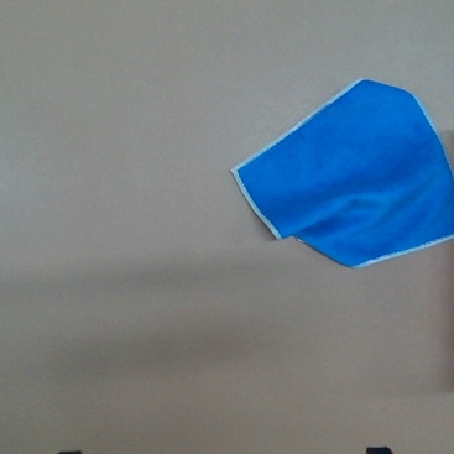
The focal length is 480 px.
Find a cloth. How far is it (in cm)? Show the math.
Pixel: (360, 191)
Opposite edges: (275, 234), (440, 140)
Size in the image = sqrt((440 - 275)^2 + (234 - 140)^2) = 190 px
Real size ≈ 22.8 cm
Distance from the camera = focal length * real size / size in the image = 480 * 22.8 / 190 = 57.6 cm
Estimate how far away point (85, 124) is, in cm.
58.3
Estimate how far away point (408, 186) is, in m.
0.581
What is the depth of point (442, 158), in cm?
57.4
